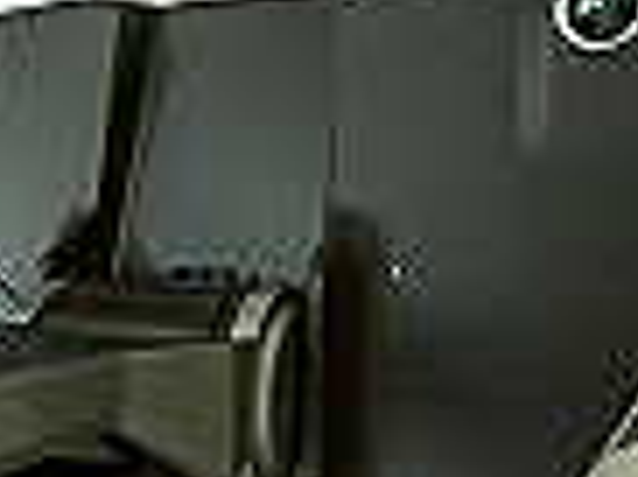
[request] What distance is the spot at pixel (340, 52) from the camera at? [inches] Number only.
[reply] 17
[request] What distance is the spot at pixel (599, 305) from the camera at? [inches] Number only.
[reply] 14
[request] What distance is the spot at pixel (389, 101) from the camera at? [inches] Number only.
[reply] 16
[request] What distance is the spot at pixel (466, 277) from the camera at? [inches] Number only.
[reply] 15
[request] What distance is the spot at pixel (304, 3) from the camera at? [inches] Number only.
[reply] 20
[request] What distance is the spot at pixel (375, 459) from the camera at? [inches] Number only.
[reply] 15
